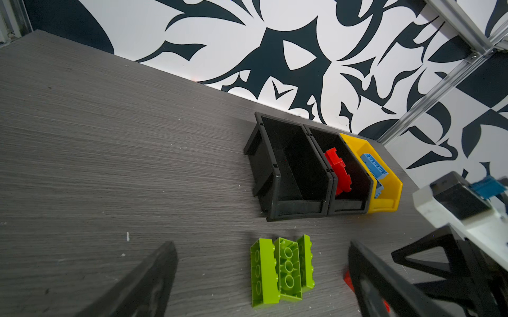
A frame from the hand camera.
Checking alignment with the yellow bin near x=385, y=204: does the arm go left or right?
right
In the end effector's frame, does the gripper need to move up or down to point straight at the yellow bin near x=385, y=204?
down
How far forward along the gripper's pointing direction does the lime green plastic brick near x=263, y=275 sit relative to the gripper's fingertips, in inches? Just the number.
2.3
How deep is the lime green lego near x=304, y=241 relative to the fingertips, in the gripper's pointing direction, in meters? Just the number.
0.118
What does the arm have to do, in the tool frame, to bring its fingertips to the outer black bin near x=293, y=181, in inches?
2.9 to the right, then 5.2 down, then 9.8 forward
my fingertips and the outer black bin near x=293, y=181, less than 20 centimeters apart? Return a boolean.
false
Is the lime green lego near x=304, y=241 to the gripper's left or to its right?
right
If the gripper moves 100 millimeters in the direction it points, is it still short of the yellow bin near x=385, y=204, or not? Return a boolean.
true
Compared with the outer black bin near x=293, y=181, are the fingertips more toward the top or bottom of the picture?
bottom
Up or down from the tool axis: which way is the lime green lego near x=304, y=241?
down
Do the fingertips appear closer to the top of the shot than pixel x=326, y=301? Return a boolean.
true
